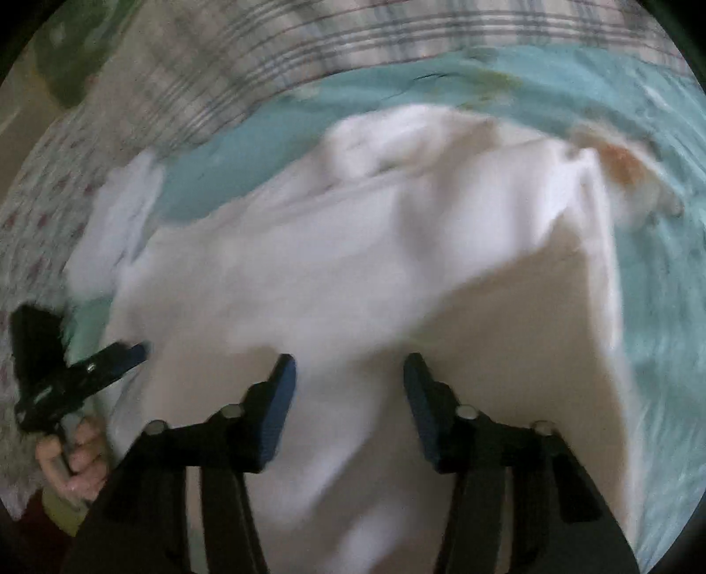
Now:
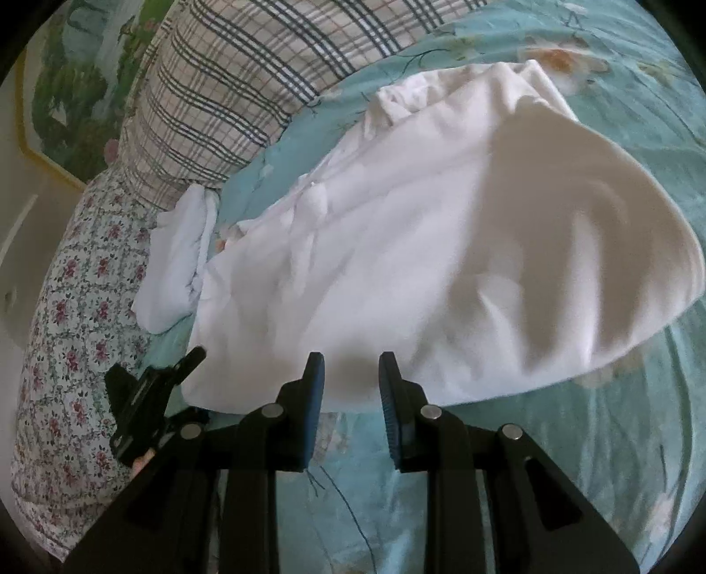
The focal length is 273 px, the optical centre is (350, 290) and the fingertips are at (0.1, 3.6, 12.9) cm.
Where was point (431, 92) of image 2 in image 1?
[422, 142]
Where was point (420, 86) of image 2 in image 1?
[412, 126]
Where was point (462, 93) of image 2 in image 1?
[469, 169]
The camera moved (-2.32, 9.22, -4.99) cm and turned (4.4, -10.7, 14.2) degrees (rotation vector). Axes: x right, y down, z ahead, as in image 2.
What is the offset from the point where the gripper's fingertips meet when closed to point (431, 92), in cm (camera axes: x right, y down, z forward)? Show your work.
Match in image 1: (422, 142)
Lens distortion: too large to triangulate
Estimated depth ≈ 21.0 cm
Right of the camera ≈ 8.1 cm
Down from the camera ≈ -19.7 cm
Offset = (right, down, depth) − fingertips = (8.1, -19.7, 21.0) − (0.1, 3.6, 12.9) = (8.0, -23.3, 8.1) cm
Would closing now pinch that exact spot? no
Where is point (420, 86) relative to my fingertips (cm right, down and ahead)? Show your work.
Match in image 1: (412, 126)
Lens distortion: too large to triangulate
Estimated depth ≈ 21.4 cm
Right of the camera ≈ 7.1 cm
Down from the camera ≈ -20.8 cm
Offset = (right, down, depth) − fingertips = (7.1, -20.8, 21.4) − (0.1, 3.6, 12.9) = (7.0, -24.4, 8.5) cm
Would closing now pinch that exact spot? no
